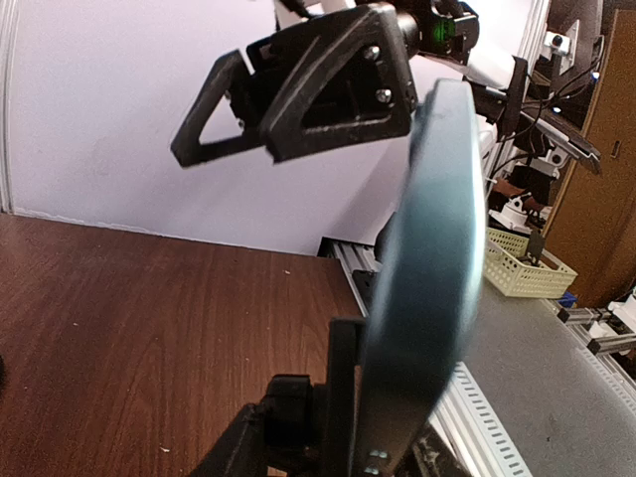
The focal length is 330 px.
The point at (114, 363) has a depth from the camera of 0.292m.
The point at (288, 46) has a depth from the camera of 0.155m.
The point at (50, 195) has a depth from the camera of 0.516m.
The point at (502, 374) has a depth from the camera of 0.427m.
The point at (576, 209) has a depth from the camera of 2.292m.
